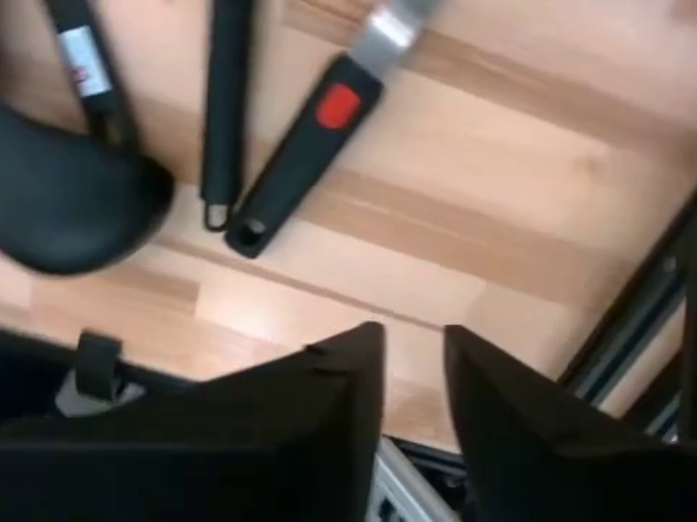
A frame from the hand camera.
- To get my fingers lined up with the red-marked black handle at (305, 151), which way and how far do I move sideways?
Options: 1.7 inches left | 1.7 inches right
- 1.7 inches left
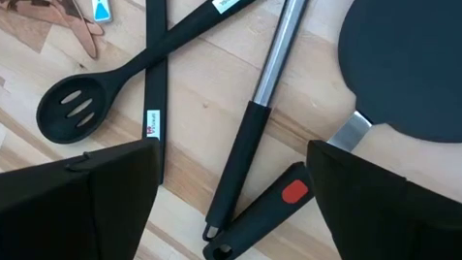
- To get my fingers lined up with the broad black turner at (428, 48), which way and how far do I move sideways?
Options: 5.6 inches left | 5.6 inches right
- 5.6 inches right
